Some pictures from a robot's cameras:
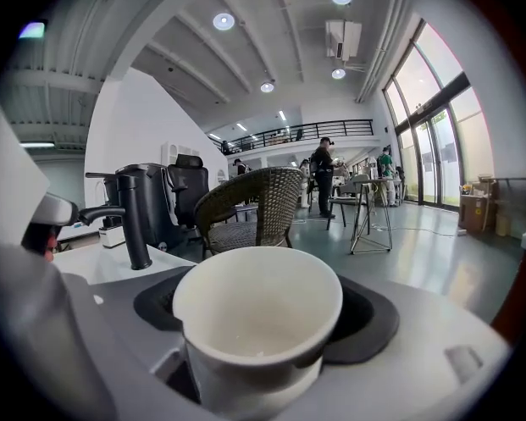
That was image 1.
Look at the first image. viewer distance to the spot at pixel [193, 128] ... 3.00 m
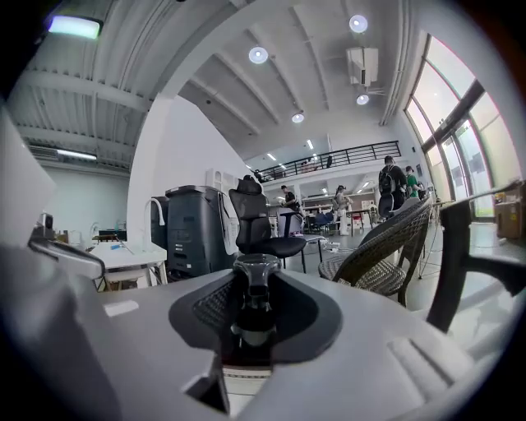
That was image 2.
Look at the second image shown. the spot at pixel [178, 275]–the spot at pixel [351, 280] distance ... 1.38 m
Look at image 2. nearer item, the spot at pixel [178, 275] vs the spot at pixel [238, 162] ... the spot at pixel [178, 275]
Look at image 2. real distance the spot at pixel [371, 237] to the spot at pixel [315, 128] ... 6.62 m
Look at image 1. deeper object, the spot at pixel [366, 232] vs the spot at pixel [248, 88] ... the spot at pixel [248, 88]
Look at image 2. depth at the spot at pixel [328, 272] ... 0.46 m
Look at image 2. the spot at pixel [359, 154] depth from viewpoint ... 4.40 m
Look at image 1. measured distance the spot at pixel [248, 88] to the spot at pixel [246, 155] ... 3.52 m
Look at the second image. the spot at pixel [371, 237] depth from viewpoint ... 0.56 m
